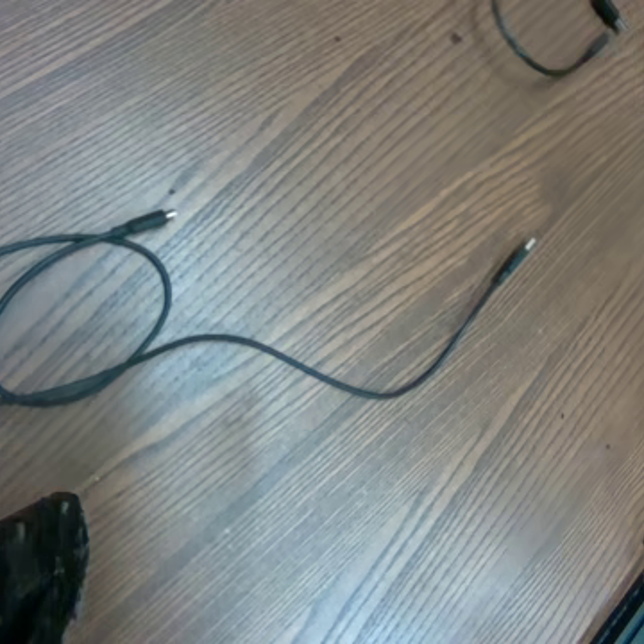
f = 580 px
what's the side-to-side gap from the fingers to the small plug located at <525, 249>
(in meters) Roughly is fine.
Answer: Right by 0.12 m.
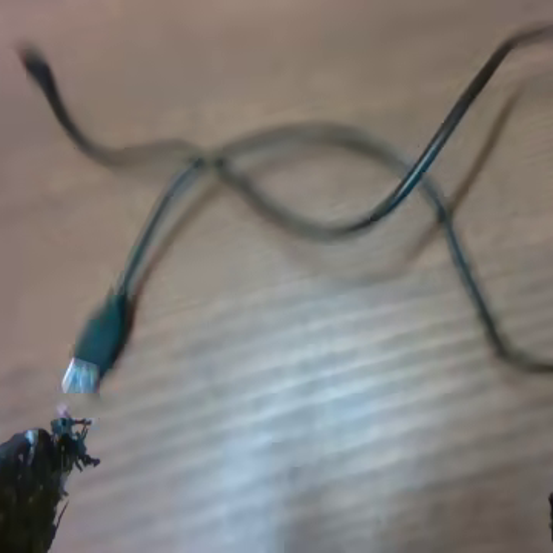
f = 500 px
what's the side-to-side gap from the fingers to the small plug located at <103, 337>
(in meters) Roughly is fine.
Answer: Left by 0.11 m.
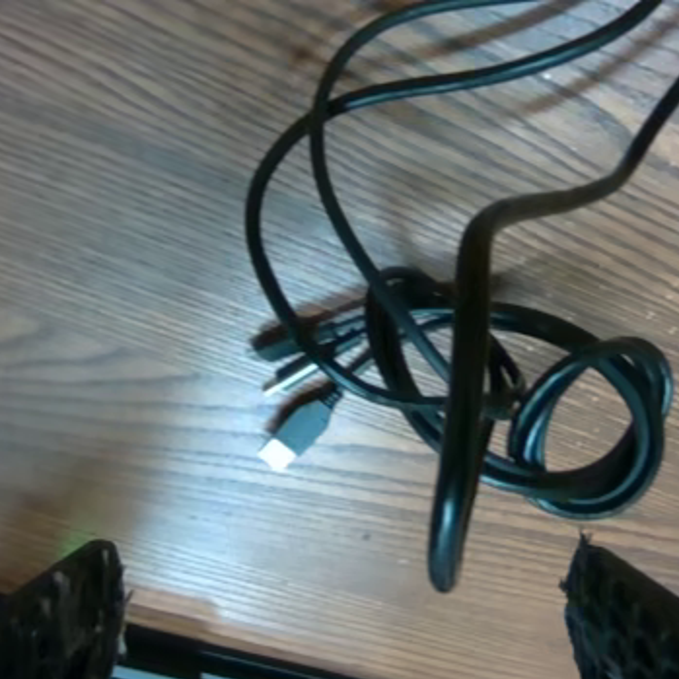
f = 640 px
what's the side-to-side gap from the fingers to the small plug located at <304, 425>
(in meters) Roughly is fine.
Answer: Left by 0.02 m.
